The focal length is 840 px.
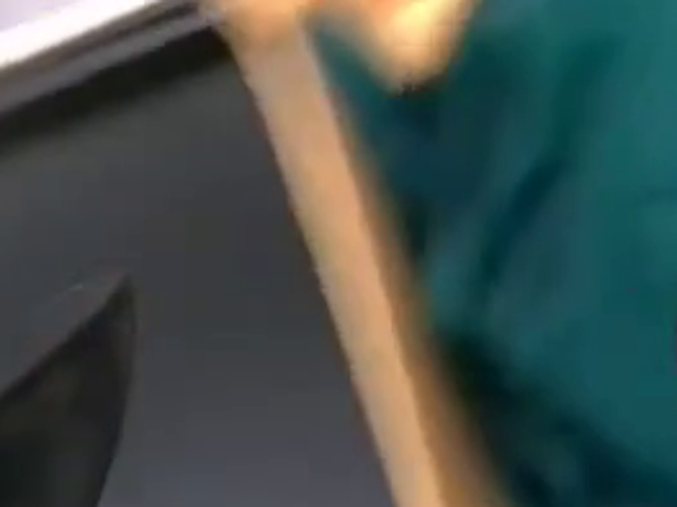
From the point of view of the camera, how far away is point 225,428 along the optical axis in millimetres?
309

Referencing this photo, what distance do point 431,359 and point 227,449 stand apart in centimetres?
11.7

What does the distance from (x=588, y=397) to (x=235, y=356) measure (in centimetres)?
15.4

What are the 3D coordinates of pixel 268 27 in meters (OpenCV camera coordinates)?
(-0.020, -0.064, 0.233)

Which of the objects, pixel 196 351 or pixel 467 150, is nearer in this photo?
pixel 467 150

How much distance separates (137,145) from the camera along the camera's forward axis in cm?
33.9

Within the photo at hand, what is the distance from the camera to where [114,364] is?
9.8 cm

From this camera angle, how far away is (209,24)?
32.8 cm

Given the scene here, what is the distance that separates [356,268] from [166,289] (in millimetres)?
124

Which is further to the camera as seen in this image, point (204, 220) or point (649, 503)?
point (204, 220)

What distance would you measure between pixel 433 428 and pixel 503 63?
0.09m

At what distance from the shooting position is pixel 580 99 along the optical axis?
0.20m

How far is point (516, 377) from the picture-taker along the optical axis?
202 mm

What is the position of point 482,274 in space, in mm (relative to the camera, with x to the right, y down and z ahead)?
(36, 5, 210)

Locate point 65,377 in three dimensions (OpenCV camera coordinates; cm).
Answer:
(-2.7, 1.2, 8.4)

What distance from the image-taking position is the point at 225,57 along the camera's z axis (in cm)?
33.3

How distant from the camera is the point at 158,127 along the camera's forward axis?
1.107 ft

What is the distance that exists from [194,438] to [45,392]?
240 mm

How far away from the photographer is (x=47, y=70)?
1.124 ft

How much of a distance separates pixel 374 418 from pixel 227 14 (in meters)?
0.17

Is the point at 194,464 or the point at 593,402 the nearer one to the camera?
the point at 593,402
